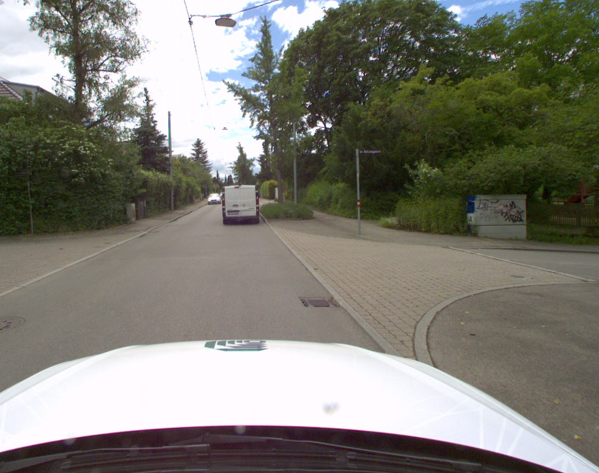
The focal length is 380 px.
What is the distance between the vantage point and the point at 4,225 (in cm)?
1277

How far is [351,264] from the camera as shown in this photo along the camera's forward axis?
8.93 metres

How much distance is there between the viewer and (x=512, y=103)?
1978 cm

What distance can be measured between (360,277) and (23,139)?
13368mm

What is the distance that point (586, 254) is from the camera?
45.3ft

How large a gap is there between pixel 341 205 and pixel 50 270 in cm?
1775

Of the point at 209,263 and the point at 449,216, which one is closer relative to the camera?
the point at 209,263

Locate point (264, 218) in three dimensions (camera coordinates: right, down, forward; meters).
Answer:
(-1.96, -0.96, 19.98)

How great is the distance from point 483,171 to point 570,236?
13.5ft

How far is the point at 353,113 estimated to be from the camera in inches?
834

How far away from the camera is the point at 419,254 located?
11.0m

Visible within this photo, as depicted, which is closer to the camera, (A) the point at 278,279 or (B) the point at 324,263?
(A) the point at 278,279

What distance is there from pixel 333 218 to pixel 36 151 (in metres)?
14.7

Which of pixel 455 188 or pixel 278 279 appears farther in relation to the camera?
pixel 455 188

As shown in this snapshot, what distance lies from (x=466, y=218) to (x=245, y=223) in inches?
364

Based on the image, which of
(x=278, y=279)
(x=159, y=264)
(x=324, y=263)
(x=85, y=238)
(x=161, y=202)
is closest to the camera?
(x=278, y=279)

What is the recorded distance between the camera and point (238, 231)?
15.1 m

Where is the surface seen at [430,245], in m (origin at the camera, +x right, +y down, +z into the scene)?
(4.16, 0.24, 13.53)

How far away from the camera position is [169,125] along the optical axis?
32196 millimetres

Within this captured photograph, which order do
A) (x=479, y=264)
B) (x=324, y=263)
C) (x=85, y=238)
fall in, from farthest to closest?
1. (x=85, y=238)
2. (x=479, y=264)
3. (x=324, y=263)

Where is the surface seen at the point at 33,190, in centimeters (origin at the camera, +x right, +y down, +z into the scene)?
(-1042, -171, 1302)

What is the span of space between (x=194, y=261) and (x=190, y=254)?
1.10 metres

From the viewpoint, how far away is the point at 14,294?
19.0 feet
